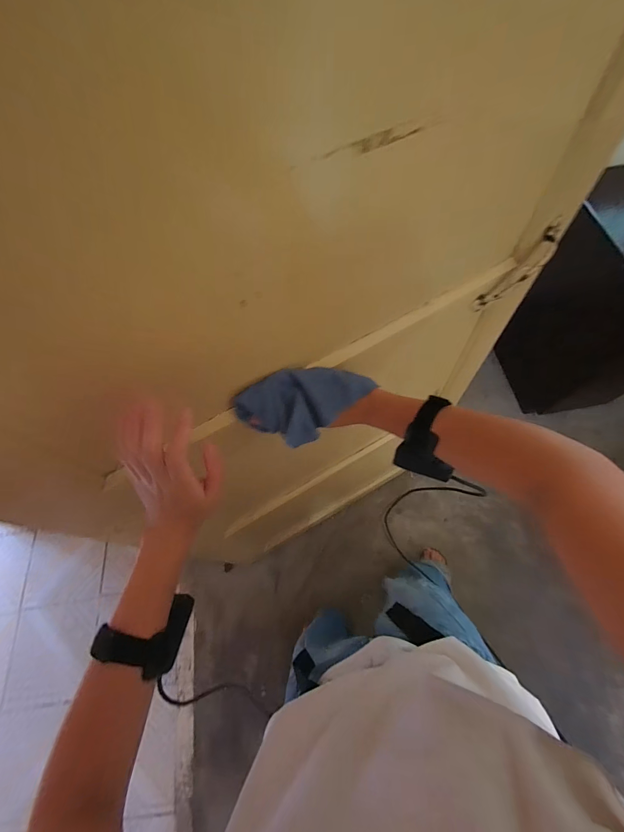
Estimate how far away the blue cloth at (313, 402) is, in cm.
41.3
